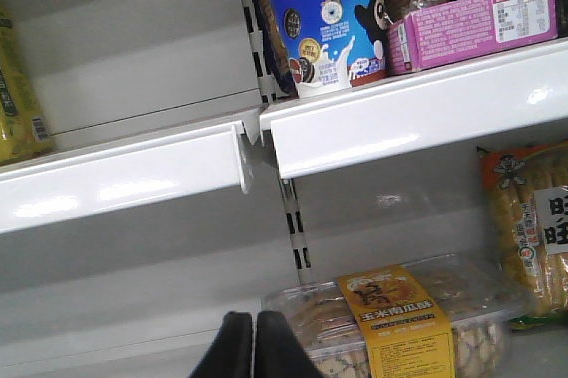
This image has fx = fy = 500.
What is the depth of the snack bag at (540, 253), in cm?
54.0
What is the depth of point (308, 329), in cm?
47.3
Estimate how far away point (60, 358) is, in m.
0.707
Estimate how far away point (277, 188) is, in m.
0.614
